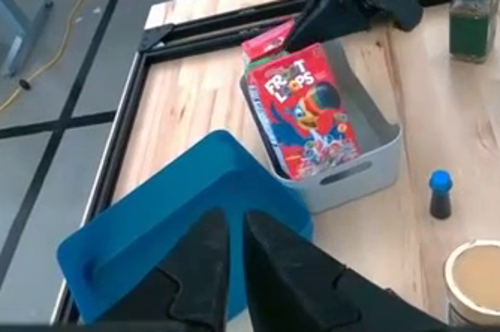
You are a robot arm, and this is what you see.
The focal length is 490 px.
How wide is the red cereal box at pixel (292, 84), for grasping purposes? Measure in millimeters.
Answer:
79mm
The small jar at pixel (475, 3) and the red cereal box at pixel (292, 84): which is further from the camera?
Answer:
the small jar
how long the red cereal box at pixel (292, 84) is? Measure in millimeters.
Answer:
119mm
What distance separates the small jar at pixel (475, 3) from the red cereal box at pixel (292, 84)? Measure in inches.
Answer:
10.1in
